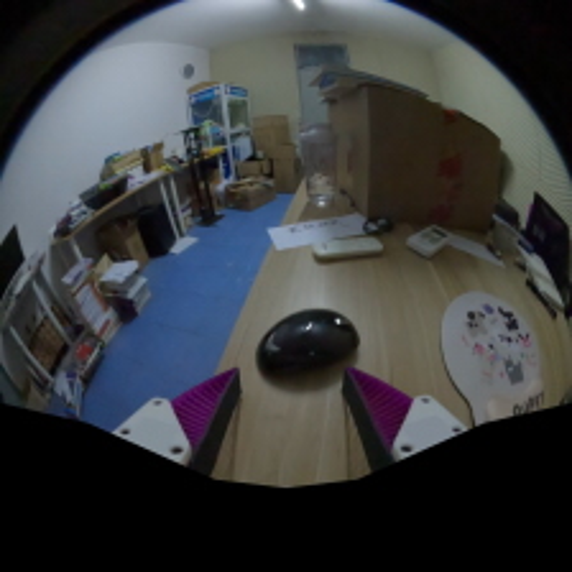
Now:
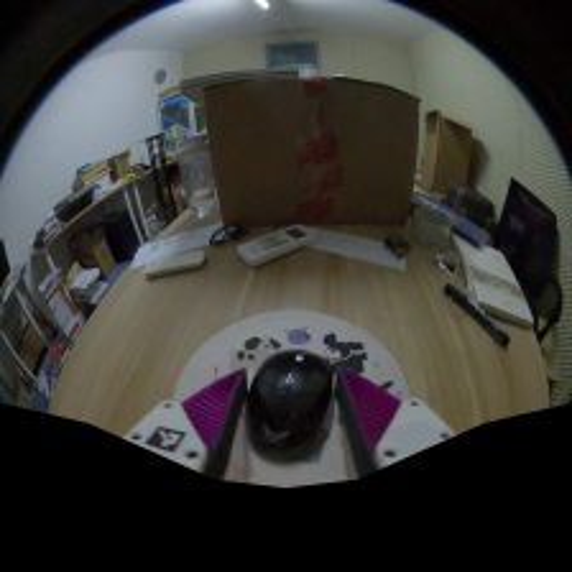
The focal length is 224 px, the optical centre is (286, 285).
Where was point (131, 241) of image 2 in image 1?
[167, 235]
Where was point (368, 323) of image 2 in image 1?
[508, 301]
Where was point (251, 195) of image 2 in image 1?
[399, 193]
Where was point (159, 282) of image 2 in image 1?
[340, 264]
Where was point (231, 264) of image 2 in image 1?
[405, 254]
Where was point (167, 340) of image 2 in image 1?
[405, 323]
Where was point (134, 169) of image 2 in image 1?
[169, 162]
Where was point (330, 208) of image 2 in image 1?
[450, 214]
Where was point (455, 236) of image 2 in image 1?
[518, 245]
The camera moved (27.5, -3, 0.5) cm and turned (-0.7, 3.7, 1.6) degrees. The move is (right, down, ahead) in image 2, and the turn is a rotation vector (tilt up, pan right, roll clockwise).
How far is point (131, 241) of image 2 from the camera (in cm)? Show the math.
Same point in image 1: (167, 235)
Lens distortion: too large to triangulate
Depth ≈ 182.7 cm
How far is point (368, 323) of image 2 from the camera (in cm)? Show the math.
Same point in image 1: (508, 301)
Lens distortion: too large to triangulate
Depth ≈ 25.1 cm
